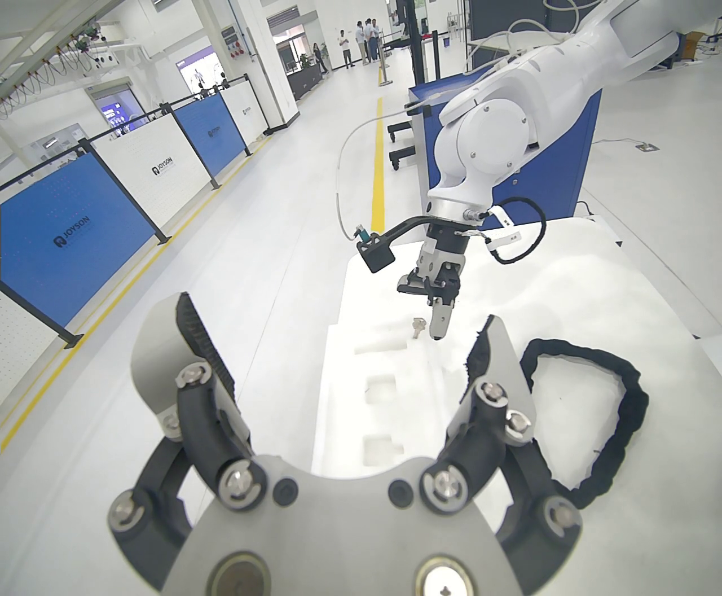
The depth of pixel (317, 170) is 3.2 m.
From the viewpoint of this photo, pixel (316, 303) is 1.6 m away.
Pixel (339, 64) has a depth from the camera of 6.3 m.
Of pixel (355, 36) and pixel (189, 34), the camera is closer to pixel (189, 34).
Measured in 3D, the distance from pixel (317, 170) to pixel (316, 303) is 2.2 m.
Between pixel (339, 64) and pixel (408, 445), the distance is 8.4 m.
